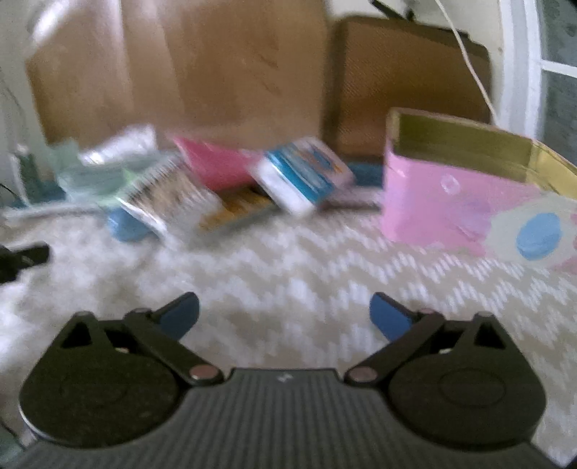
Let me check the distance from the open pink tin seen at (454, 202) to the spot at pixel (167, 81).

~0.518 m

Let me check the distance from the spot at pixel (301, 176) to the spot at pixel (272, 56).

~0.325 m

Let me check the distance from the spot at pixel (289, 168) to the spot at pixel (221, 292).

~0.116 m

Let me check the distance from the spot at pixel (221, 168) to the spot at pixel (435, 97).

~0.433 m

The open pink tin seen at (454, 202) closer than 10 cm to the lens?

no

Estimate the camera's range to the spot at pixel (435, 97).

~0.404 m

